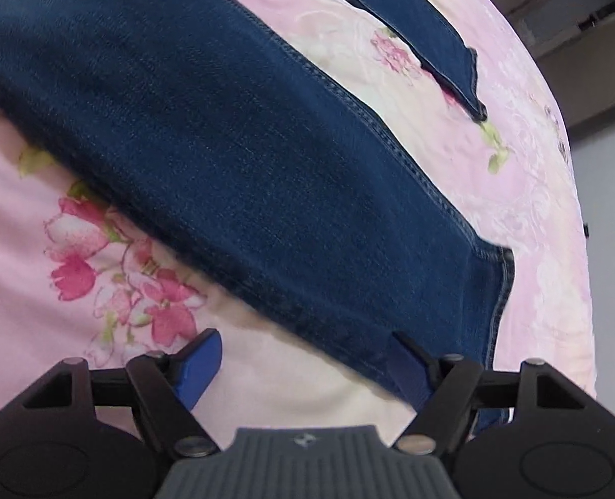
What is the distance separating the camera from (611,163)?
150.4 centimetres

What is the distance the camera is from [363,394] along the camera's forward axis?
187 millimetres

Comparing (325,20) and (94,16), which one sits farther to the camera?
(325,20)

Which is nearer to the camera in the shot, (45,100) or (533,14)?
(45,100)

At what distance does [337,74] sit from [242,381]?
0.19m

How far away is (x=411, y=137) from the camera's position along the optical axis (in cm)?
25.9

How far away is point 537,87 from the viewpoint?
1.915ft

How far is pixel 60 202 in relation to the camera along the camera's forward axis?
0.420ft

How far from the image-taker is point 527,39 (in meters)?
3.28

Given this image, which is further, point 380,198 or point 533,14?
point 533,14

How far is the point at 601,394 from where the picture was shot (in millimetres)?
1068

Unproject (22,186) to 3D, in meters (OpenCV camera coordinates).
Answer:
(-0.115, -0.025, 0.118)

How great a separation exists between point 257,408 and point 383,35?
11.86 inches

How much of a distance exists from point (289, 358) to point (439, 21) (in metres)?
0.44

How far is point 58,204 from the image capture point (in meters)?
0.13

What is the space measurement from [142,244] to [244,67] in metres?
0.10

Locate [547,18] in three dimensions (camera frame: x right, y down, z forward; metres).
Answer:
(2.689, -2.588, 2.948)

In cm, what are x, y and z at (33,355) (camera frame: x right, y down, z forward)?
(-10.2, 4.0, 10.8)

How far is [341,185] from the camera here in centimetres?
19.5

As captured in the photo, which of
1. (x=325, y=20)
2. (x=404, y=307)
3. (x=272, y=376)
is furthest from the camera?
(x=325, y=20)

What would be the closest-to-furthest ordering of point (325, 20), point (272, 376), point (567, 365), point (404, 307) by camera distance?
1. point (272, 376)
2. point (404, 307)
3. point (325, 20)
4. point (567, 365)

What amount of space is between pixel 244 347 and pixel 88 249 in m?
0.08

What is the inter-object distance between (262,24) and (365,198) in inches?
4.72
